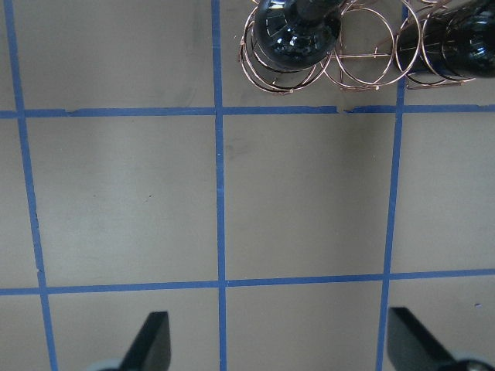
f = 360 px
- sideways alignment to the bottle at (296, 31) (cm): right by 2.3
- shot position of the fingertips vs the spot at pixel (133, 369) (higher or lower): higher
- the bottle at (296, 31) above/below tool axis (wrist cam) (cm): up by 16.3
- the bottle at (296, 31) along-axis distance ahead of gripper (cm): 12.2
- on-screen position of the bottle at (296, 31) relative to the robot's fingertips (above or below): above
